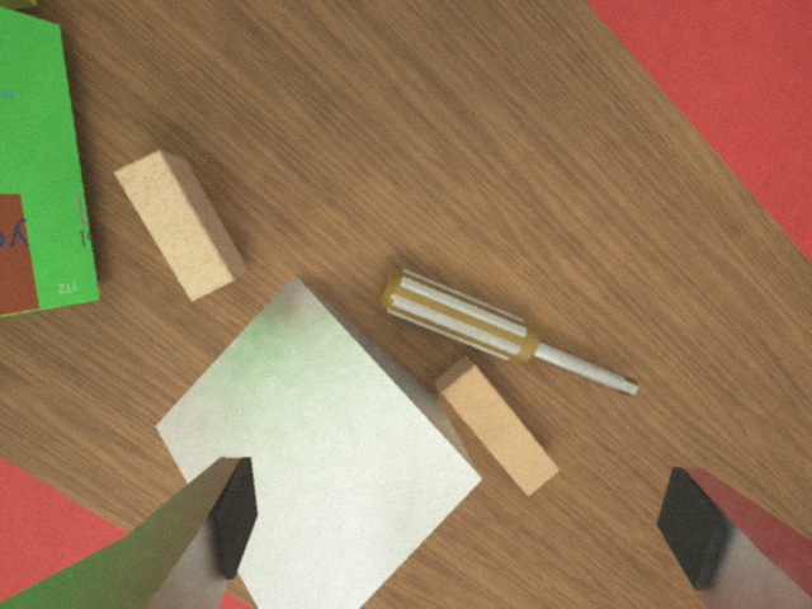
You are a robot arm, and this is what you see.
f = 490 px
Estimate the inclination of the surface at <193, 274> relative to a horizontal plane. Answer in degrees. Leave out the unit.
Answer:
0
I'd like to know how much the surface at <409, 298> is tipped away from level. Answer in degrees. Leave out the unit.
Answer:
8
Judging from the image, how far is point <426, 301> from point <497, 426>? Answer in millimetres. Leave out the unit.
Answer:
73
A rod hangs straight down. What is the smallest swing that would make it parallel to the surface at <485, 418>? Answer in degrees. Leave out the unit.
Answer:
90
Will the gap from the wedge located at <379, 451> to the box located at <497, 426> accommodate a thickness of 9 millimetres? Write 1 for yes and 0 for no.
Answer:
0
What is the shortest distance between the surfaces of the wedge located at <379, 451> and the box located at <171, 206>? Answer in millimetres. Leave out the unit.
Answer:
16
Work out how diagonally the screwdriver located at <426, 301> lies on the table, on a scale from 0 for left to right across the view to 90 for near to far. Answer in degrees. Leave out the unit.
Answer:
24
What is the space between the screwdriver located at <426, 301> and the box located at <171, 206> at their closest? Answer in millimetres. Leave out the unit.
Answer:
61
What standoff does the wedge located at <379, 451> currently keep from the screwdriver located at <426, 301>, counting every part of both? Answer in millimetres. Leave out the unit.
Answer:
16
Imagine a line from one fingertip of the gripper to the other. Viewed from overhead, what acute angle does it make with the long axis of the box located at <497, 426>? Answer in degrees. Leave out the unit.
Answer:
50
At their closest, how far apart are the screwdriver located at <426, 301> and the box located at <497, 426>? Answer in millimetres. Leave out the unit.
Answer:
7
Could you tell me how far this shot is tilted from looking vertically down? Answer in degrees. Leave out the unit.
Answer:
13
